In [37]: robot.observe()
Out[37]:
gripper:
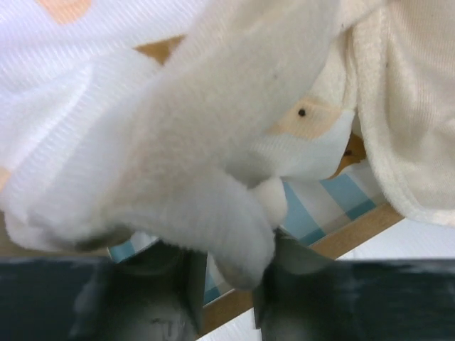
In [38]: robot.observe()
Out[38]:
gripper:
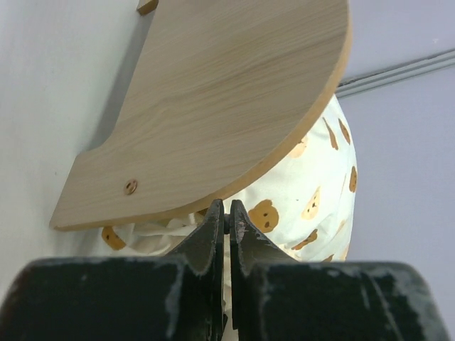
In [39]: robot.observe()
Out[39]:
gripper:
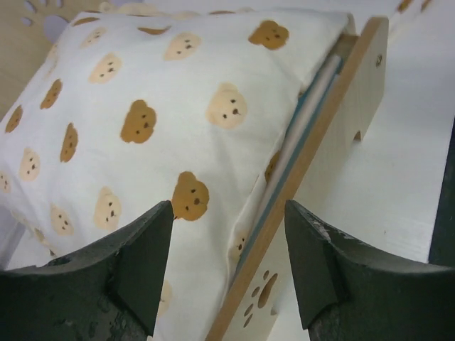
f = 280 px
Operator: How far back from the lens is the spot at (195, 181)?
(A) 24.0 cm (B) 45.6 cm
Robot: (A) 24.0 cm
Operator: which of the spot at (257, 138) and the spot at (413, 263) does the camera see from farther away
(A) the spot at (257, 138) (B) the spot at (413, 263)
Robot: (A) the spot at (257, 138)
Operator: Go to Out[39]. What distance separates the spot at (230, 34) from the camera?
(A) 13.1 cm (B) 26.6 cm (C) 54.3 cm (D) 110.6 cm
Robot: (B) 26.6 cm
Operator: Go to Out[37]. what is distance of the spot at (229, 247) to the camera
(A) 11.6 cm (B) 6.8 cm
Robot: (B) 6.8 cm
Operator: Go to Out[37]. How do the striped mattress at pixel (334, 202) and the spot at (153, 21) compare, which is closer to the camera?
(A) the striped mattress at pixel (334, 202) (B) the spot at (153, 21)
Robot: (B) the spot at (153, 21)
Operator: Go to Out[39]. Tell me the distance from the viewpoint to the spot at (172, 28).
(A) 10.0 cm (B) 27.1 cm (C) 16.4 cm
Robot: (B) 27.1 cm
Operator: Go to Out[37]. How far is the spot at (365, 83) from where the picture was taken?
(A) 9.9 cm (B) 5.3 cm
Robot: (A) 9.9 cm
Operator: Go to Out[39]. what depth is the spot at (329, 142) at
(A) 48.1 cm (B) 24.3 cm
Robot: (B) 24.3 cm
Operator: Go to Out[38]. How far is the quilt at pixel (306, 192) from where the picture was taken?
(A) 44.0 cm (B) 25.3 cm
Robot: (B) 25.3 cm
